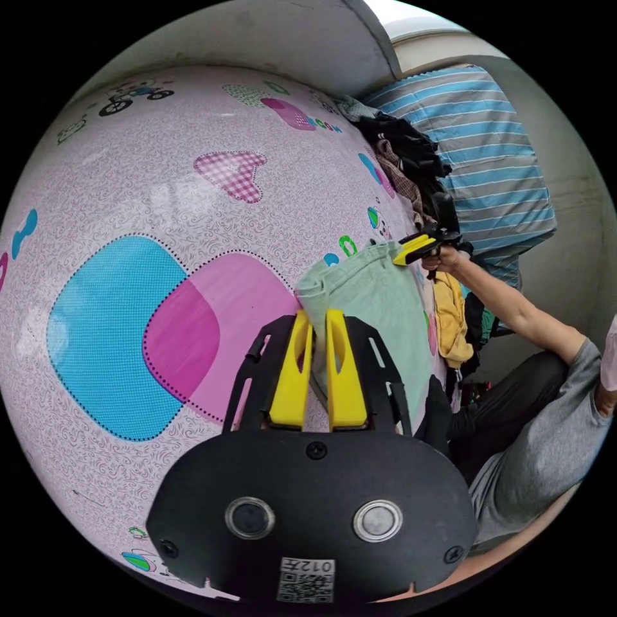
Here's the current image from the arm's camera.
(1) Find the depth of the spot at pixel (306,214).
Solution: 232 mm
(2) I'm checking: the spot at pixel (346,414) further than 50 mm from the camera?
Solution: yes
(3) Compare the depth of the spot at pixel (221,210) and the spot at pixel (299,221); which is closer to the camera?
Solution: the spot at pixel (221,210)
